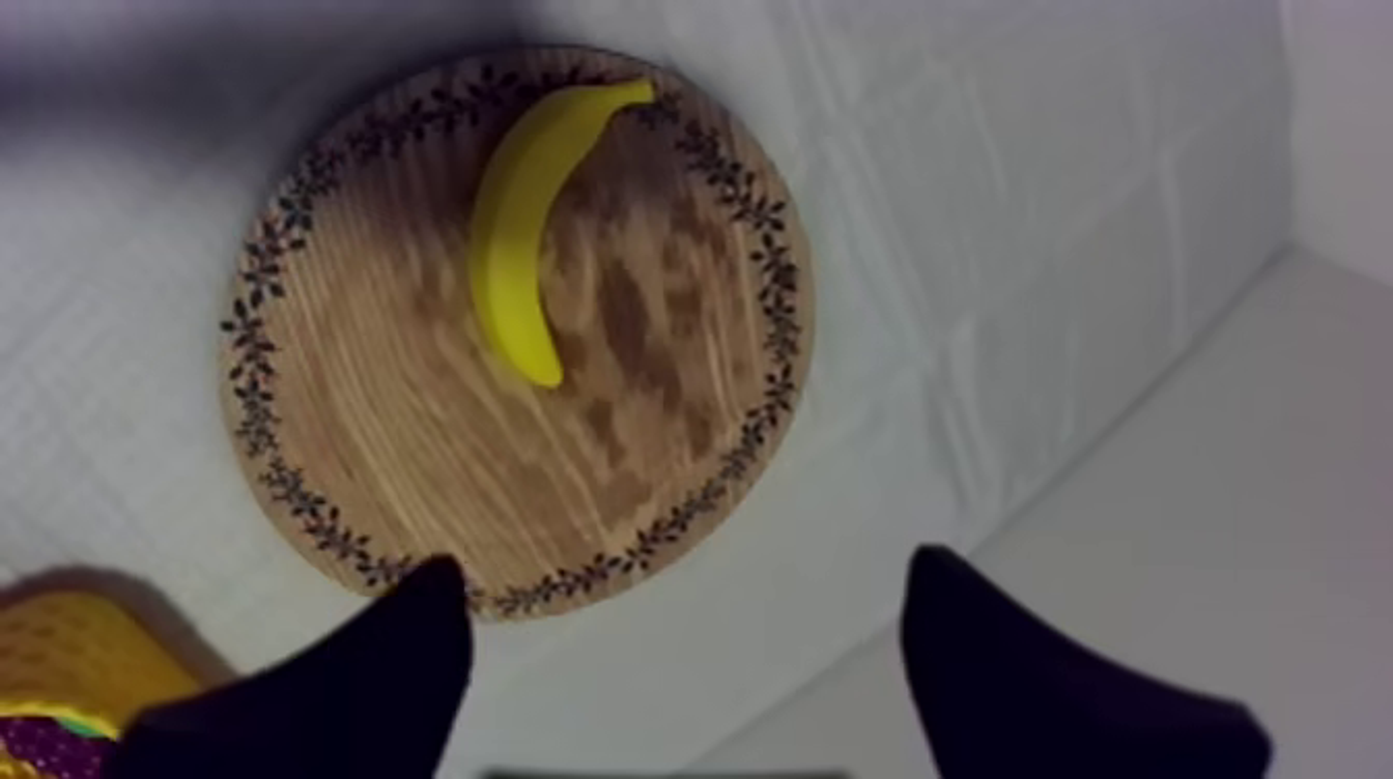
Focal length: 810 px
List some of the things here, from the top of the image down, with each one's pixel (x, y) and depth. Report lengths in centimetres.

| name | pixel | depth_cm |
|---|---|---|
| yellow banana | [523, 179] | 30.6 |
| white tablecloth | [1018, 214] | 47.0 |
| round wooden board | [367, 415] | 35.4 |
| yellow basket | [79, 659] | 27.1 |

